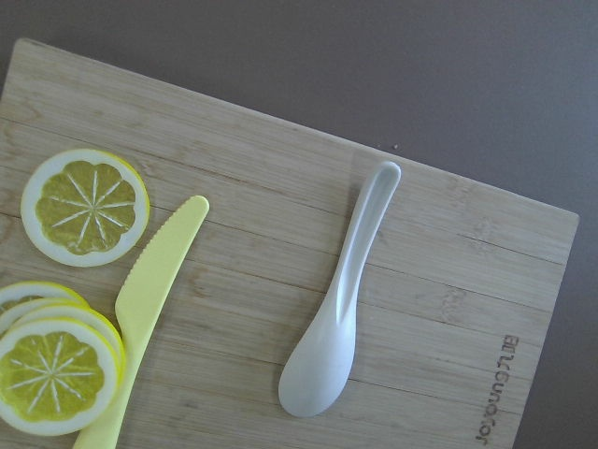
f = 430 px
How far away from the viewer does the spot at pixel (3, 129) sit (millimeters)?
206 millimeters from the camera.
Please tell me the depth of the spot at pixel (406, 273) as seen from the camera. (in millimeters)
Roughly 259 millimeters from the viewpoint.
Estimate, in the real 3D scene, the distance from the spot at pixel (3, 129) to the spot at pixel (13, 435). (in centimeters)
I get 14.9 centimeters.
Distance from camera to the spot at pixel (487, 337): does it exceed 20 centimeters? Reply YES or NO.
YES
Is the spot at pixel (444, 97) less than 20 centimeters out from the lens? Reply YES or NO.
NO
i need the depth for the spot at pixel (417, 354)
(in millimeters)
That's 264 millimeters.
